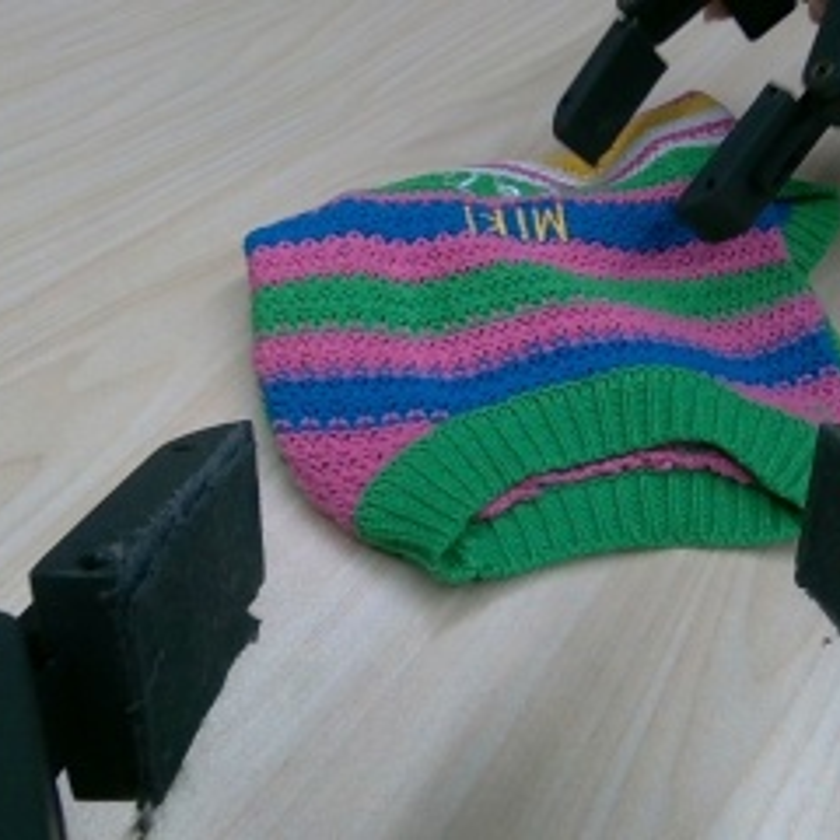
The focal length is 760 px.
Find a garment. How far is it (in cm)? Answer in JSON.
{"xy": [554, 379], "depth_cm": 19.5}
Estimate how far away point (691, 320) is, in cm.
21.9
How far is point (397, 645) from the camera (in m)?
0.164
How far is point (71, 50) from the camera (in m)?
0.329
